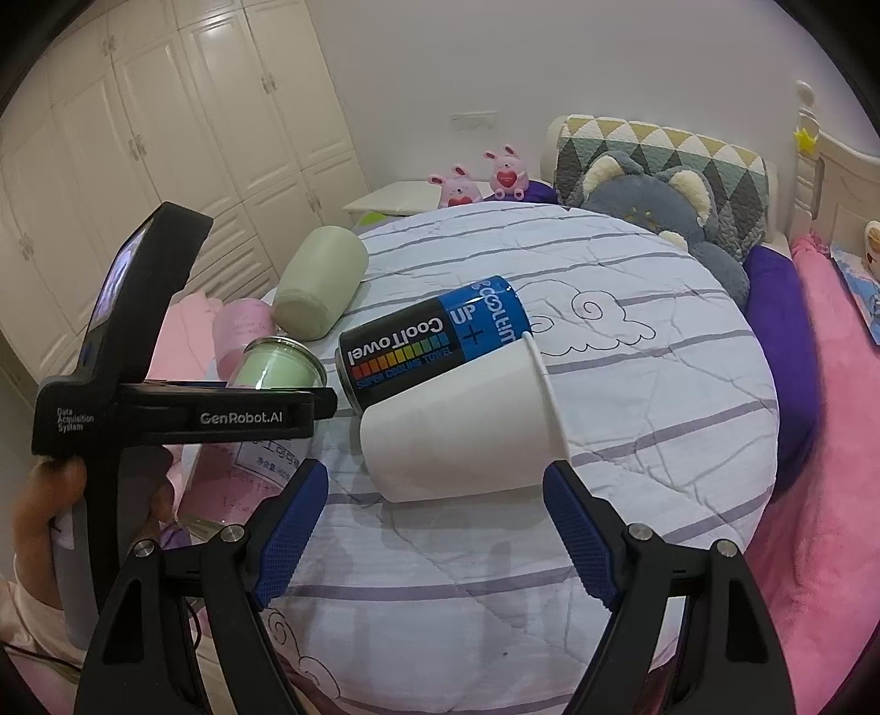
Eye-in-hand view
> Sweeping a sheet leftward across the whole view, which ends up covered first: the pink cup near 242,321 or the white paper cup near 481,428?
The white paper cup.
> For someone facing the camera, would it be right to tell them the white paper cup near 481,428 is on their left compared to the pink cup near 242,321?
Yes.
